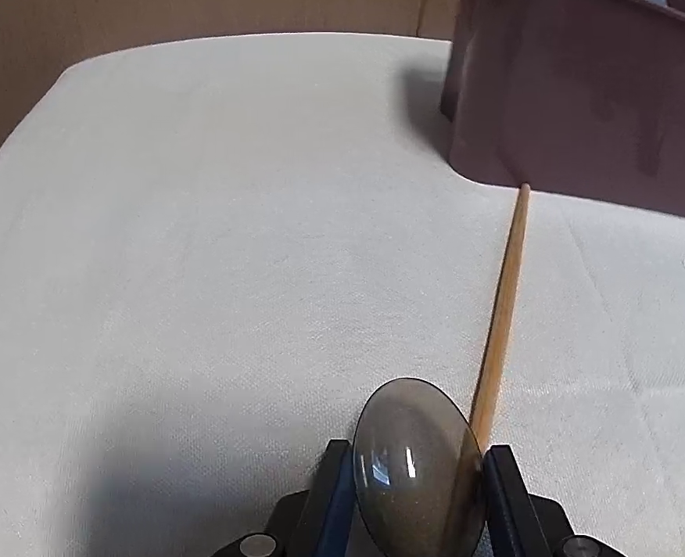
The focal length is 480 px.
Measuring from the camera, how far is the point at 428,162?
219 millimetres

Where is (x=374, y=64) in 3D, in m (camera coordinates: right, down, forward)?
(0.016, -0.138, 0.289)

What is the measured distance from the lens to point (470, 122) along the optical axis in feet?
0.639

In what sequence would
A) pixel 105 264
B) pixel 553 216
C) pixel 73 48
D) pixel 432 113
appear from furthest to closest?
pixel 73 48 → pixel 432 113 → pixel 553 216 → pixel 105 264

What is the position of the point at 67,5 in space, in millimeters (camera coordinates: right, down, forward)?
(-217, -211, 280)

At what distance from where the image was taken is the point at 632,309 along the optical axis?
0.165m

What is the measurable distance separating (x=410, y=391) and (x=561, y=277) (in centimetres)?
8.8

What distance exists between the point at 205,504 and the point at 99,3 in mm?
349

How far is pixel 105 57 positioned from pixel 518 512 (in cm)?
37.8

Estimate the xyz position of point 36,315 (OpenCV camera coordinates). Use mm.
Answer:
(-115, 10, 154)

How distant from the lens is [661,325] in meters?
0.161

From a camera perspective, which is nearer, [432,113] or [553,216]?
[553,216]

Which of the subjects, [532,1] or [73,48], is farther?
[73,48]

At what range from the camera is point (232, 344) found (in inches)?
5.86

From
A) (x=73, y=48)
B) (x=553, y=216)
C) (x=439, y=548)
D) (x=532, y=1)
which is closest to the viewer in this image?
(x=439, y=548)

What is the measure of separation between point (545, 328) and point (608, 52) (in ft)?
0.369

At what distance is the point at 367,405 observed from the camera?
0.425 ft

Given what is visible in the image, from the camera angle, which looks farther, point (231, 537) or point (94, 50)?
point (94, 50)

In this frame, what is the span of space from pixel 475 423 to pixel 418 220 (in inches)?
3.49

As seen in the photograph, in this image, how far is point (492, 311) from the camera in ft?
0.531

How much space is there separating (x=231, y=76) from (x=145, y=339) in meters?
0.189

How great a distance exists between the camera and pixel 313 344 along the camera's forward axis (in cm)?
15.0

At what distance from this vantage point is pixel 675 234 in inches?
7.90
